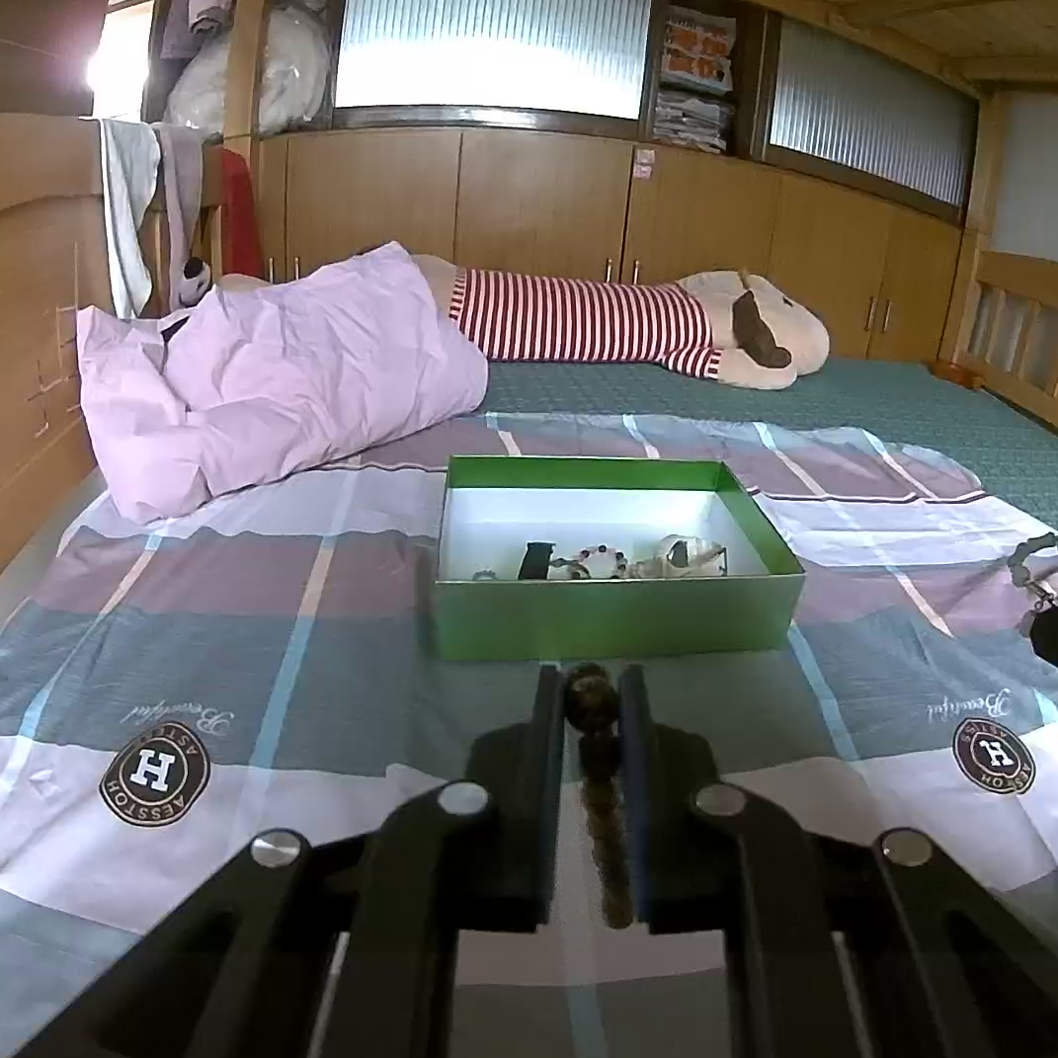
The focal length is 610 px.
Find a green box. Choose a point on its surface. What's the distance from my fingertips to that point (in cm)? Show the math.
Where the fingertips would meet: at (584, 685), depth ≈ 13.1 cm
Green box: at (500, 505), depth ≈ 58.5 cm
Forward = object depth − fingertip depth = 58.5 − 13.1 = 45.4 cm
Right of the fingertips ≈ -8.2 cm
Down from the fingertips ≈ -5.6 cm
Straight-line distance = √(forward² + right² + down²) = √(45.4² + (-8.2)² + (-5.6)²) = 46.5 cm
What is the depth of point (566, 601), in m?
0.411
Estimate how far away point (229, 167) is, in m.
0.869
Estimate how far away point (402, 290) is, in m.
0.790
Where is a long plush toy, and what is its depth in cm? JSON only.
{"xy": [731, 327], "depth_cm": 113.2}
